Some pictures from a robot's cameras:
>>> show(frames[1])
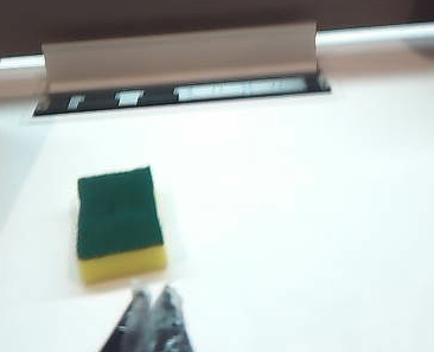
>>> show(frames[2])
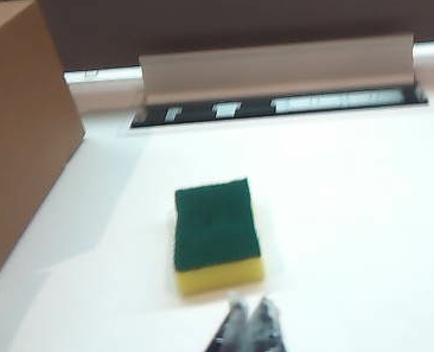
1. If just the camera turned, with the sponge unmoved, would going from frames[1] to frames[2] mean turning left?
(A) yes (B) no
(A) yes
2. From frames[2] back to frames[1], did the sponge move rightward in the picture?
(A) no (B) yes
(A) no
